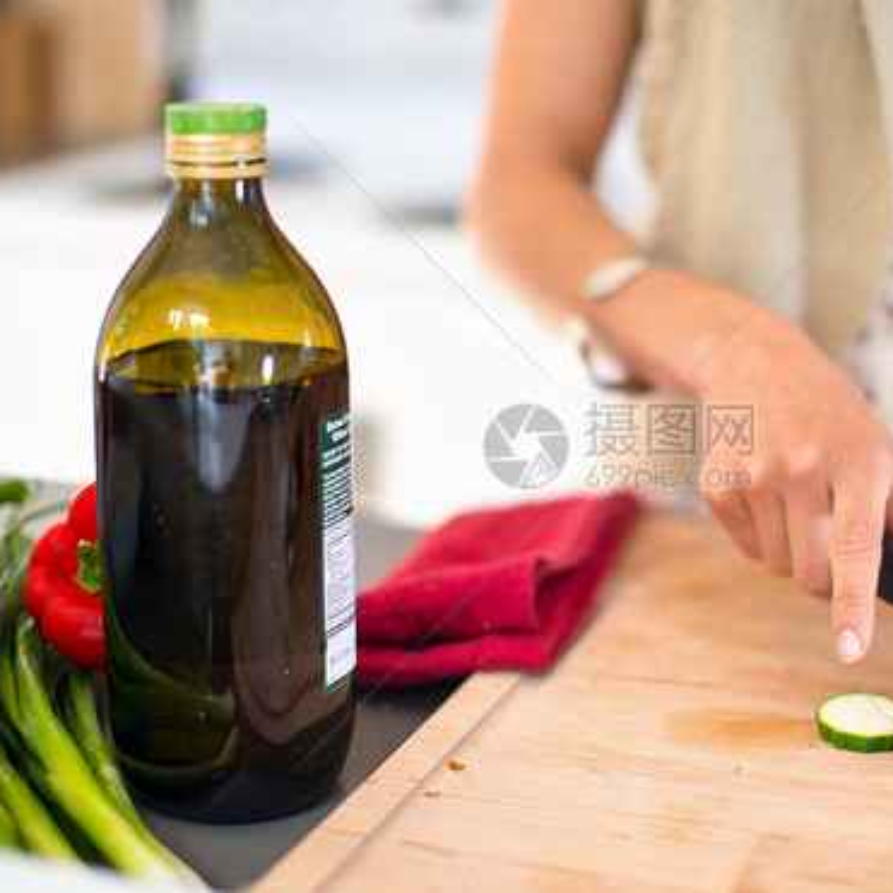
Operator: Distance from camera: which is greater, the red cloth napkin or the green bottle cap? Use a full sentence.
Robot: Looking at the red cloth napkin and the green bottle cap, the one further back is the red cloth napkin.
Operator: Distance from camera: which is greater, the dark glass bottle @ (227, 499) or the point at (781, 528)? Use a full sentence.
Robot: Looking at the dark glass bottle @ (227, 499) and the point at (781, 528), the one further back is the point at (781, 528).
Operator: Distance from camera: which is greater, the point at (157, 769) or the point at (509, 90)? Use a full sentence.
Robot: Looking at the point at (157, 769) and the point at (509, 90), the one further back is the point at (509, 90).
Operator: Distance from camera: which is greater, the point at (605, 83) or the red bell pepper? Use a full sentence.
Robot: Looking at the point at (605, 83) and the red bell pepper, the one further back is the point at (605, 83).
